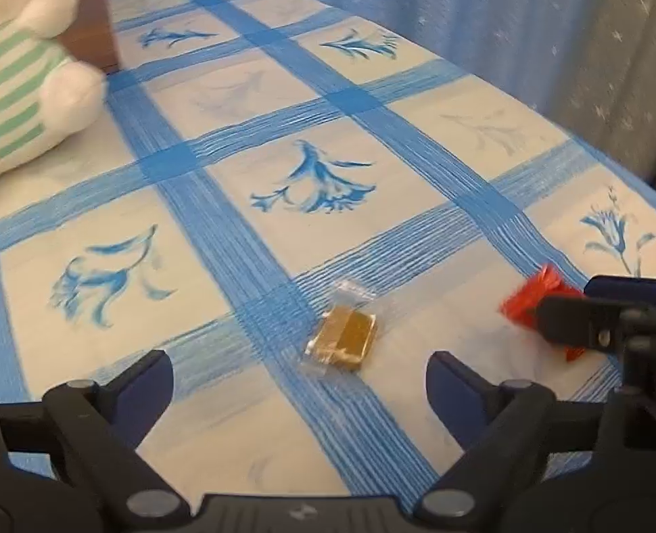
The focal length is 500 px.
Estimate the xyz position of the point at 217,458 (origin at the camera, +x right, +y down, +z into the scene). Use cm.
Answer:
(-3.7, 6.7, 16.2)

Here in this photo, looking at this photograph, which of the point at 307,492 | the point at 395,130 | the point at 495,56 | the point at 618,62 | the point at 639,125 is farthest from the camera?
the point at 639,125

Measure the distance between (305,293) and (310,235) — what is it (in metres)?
0.032

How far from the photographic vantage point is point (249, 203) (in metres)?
0.238

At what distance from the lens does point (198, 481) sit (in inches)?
6.15

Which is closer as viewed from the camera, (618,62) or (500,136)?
(500,136)

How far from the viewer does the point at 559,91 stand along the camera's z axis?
888 mm

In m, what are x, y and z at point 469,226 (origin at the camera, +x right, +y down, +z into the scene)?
(0.068, -0.019, 0.237)

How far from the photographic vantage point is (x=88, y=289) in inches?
7.93

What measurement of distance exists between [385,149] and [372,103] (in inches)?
1.82

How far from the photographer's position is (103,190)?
0.785 feet

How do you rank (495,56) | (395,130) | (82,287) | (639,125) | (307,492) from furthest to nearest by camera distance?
(639,125) → (495,56) → (395,130) → (82,287) → (307,492)

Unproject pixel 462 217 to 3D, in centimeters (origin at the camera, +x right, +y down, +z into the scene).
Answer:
(6.6, -2.3, 24.0)

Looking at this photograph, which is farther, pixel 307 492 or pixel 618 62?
pixel 618 62

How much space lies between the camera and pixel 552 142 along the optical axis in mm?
287

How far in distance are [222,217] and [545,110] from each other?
0.875m

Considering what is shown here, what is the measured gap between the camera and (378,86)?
0.313m

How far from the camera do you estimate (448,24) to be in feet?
2.001

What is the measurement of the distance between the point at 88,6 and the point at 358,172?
214mm

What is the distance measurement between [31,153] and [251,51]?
177 millimetres

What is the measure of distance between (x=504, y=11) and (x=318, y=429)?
0.743 meters

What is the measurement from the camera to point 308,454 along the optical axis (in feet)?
0.544

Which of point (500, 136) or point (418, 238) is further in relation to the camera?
point (500, 136)
